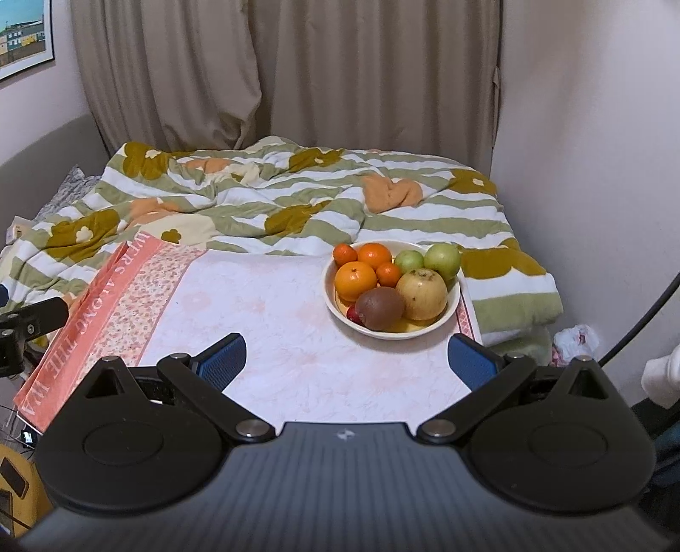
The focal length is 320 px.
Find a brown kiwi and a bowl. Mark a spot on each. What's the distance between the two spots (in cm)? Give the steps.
Brown kiwi: pixel (378, 307), depth ≈ 38.2 cm
Bowl: pixel (409, 328), depth ≈ 41.8 cm
Offset in the image plane ≈ 5.8 cm
Depth offset = 41.8 - 38.2 = 3.6 cm
Distance = √(offset in the image plane² + depth offset²) = √(5.8² + 3.6²) = 6.8 cm
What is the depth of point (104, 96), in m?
1.194
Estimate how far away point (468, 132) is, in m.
1.412
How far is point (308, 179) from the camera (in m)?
1.168
